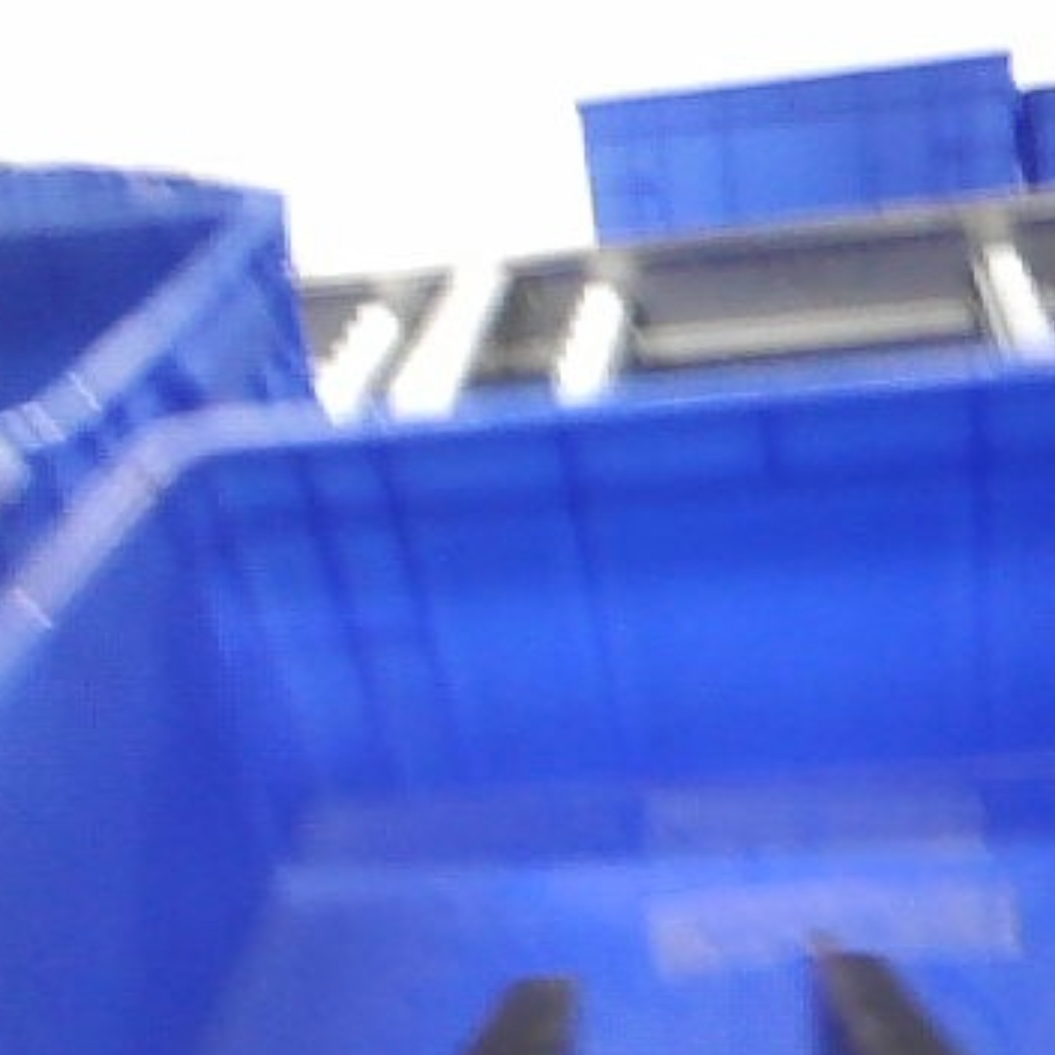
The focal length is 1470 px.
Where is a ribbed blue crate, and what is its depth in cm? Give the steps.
Pixel: (918, 133)
Edge pixels: (588, 173), (1014, 123)
Size in the image = √((1014 − 588)² + (173 − 123)²) = 429 px
True size ≈ 43.1 cm
Depth = focal length × true size / size in the image = 1470 × 43.1 / 429 = 147.7 cm
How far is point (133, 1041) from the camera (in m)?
0.45
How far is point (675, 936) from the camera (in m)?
0.52
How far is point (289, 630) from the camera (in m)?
0.56
